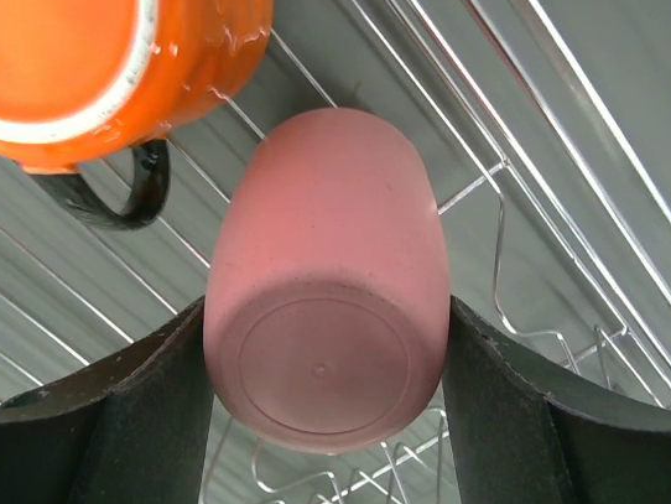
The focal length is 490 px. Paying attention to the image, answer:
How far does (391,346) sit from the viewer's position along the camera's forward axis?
4.13 inches

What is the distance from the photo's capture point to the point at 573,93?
0.21 m

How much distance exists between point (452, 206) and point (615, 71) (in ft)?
0.30

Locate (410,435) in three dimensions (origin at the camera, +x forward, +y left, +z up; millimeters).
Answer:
(296, -46, -112)

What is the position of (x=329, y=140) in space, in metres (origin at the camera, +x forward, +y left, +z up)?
(0.139, 0.002, 0.032)

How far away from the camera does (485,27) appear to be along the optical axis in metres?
0.20

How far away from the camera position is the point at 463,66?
20.6 centimetres

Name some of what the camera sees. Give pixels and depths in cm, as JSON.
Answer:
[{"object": "dish rack", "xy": [506, 188], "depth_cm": 22.8}, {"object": "orange cup", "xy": [84, 40], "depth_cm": 10.2}, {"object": "pale pink cup", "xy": [326, 323], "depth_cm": 10.3}]

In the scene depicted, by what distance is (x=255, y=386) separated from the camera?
11.1cm

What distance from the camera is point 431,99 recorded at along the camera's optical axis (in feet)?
0.70

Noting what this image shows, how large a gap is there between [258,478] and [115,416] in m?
0.27

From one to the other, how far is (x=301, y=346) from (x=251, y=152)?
0.14 m

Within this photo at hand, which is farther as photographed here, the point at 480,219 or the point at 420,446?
the point at 420,446

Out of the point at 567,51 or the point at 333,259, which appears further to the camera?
the point at 567,51

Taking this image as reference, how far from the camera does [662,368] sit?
0.881 feet

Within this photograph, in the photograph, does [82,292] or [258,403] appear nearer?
[258,403]

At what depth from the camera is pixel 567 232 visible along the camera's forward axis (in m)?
0.24

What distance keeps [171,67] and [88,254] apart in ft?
0.57
